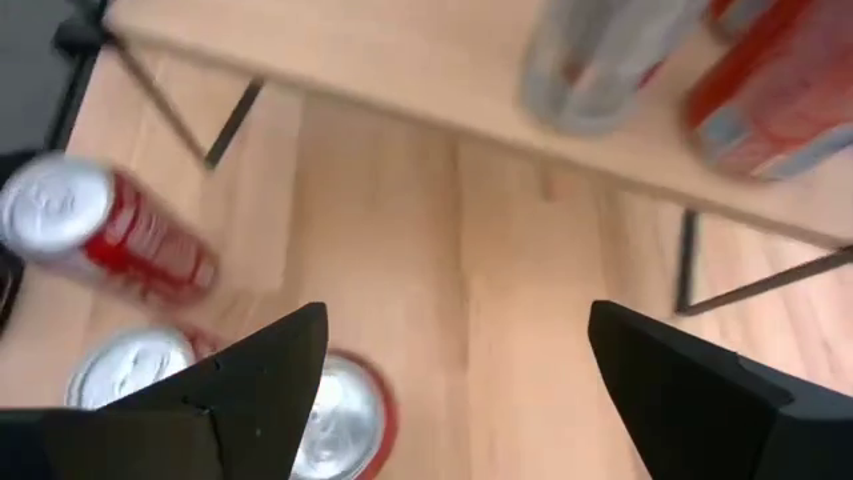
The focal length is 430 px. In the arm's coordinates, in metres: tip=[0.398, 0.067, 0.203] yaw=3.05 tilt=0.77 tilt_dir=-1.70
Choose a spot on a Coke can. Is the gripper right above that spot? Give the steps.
Coke can: pixel (771, 99)
Going straight down, the gripper lands at: (426, 390)
Offset right in the image ≈ 0.131 m
Offset up in the image ≈ 0.095 m
Image right, in the arm's axes = (cos(yaw), sin(yaw)) = (cos(3.05), sin(3.05)) = (-0.996, 0.091)
Image up, in the arm's axes = (-sin(yaw), cos(yaw)) = (-0.091, -0.996)
Move = offset right · image right + offset up · image up = 0.131 · (-0.996, 0.091) + 0.095 · (-0.091, -0.996) = (-0.139, -0.083) m
Target = tip + move = (0.398, 0.067) + (-0.139, -0.083) = (0.259, -0.016) m
Distance to move = √((-0.139)² + (-0.083)²) = 0.162 m
Lined up (within 0.02 m)? 0.162 ≥ 0.02, so no
